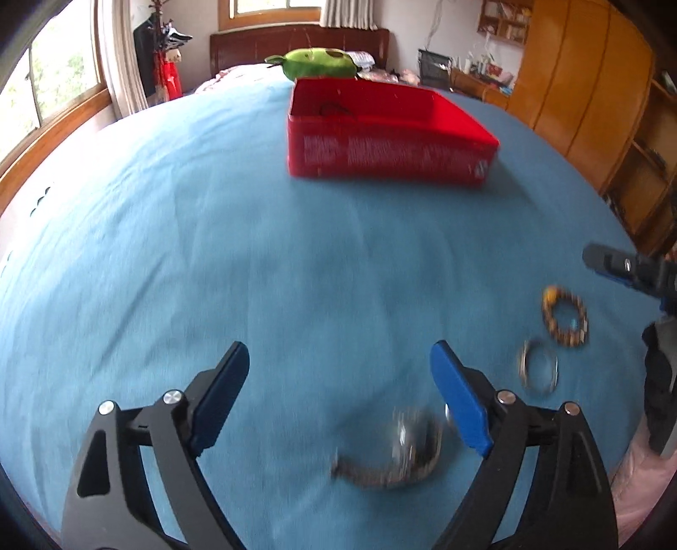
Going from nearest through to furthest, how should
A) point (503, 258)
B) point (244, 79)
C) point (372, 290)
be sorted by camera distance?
point (372, 290)
point (503, 258)
point (244, 79)

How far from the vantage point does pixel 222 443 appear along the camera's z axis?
0.119m

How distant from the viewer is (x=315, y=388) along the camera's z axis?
146mm

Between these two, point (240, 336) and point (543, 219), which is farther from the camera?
point (543, 219)

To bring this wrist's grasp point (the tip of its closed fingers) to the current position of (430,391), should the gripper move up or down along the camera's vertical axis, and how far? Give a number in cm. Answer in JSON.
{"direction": "down", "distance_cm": 3.7}

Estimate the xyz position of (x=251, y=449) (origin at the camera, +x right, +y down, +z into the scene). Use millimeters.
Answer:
(-50, 99, 120)

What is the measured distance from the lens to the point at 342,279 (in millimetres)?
191

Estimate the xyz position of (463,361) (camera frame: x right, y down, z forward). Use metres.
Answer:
(0.087, 0.058, 0.161)

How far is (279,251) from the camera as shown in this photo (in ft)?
0.663

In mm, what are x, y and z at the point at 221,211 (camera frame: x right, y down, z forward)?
(-112, -63, 225)

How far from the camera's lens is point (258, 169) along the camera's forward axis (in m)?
0.269

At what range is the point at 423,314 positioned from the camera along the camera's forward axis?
0.180 m

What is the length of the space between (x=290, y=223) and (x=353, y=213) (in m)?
0.059

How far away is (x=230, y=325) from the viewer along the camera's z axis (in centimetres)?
16.4

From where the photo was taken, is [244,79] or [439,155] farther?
[244,79]

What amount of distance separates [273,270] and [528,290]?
230mm

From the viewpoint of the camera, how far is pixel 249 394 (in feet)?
0.459

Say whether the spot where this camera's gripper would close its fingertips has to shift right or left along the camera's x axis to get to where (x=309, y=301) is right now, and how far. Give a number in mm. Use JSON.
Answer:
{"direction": "left", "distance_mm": 21}

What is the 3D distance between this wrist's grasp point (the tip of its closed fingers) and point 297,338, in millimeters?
43

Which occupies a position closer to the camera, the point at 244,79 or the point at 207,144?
the point at 207,144

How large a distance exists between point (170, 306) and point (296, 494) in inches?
6.10

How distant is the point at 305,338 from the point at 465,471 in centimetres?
14.0

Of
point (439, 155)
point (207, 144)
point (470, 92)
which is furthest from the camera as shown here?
point (470, 92)

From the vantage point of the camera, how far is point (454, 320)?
17.9cm

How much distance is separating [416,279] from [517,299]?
101 millimetres

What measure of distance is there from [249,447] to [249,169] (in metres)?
0.272

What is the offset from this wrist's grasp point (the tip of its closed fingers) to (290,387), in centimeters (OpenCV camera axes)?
(-2.9, 3.1, 1.5)
